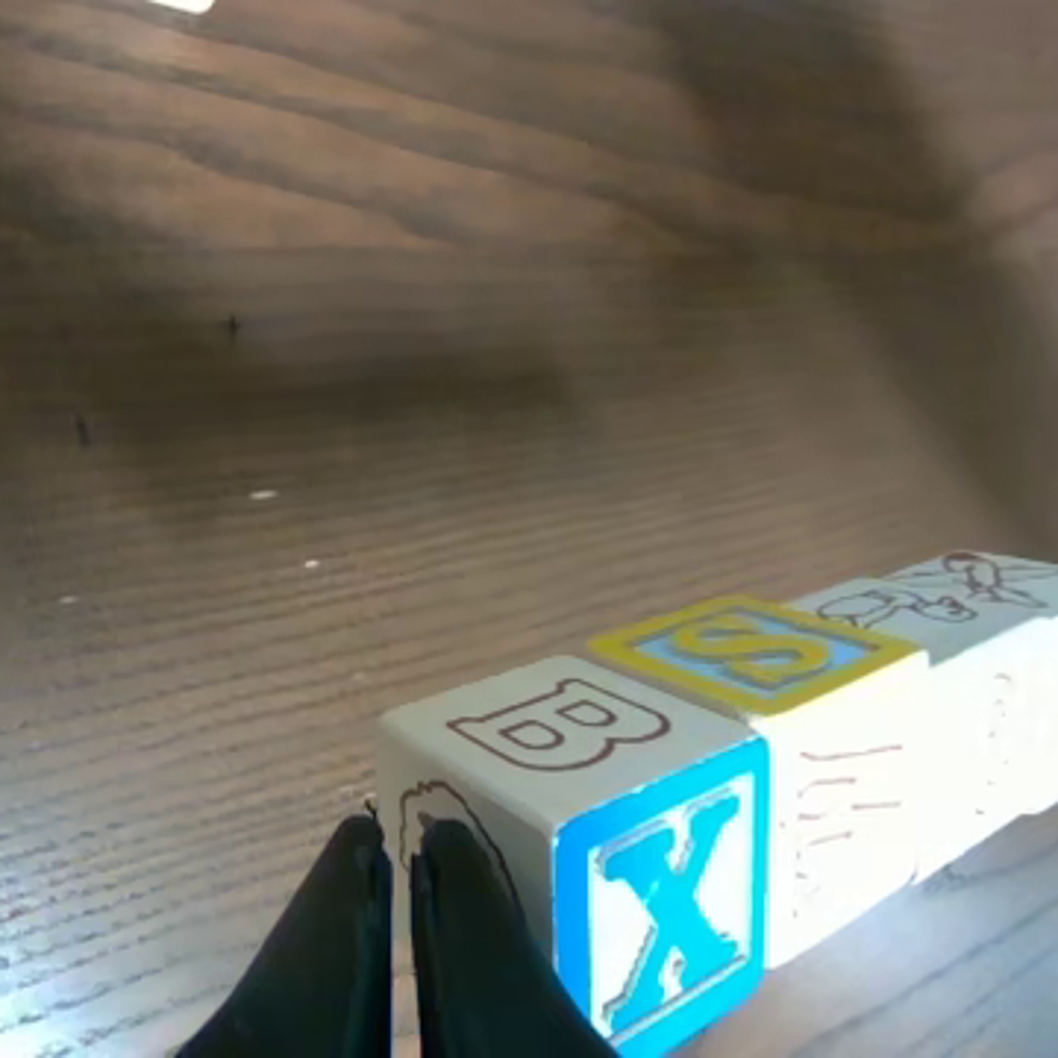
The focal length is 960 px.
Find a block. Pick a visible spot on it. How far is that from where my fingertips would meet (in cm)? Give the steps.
Where the fingertips would meet: pixel (397, 868), depth ≈ 9.5 cm
Block: pixel (606, 783), depth ≈ 8.6 cm
Ahead = object depth − fingertip depth = 8.6 − 9.5 = -0.9 cm
Right of the fingertips ≈ 1.9 cm
Down from the fingertips ≈ -1.1 cm
Total distance = √(ahead² + right² + down²) = √((-0.9)² + 1.9² + (-1.1)²) = 2.4 cm
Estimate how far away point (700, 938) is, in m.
0.093
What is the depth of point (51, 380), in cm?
17.6
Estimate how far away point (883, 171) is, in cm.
33.3
